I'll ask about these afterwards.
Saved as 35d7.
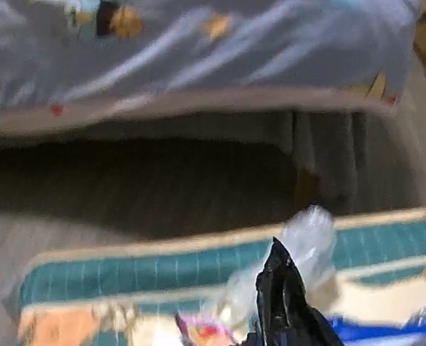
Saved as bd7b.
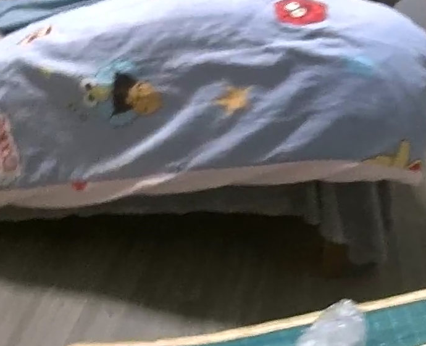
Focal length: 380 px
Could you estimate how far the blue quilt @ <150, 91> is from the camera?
Around 593 millimetres.

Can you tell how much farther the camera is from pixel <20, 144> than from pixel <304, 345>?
The gap is 428 millimetres.

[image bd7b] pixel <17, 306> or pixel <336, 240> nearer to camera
That would be pixel <336, 240>.

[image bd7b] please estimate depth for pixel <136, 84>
Estimated at 598 millimetres.

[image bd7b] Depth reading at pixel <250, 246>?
Looks like 807 millimetres.

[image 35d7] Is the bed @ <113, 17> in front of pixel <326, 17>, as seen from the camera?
nope

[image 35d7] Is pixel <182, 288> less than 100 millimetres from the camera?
nope

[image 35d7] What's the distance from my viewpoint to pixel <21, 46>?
The depth is 637 millimetres.

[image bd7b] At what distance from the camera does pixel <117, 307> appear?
Pixel <117, 307> sits about 704 millimetres away.

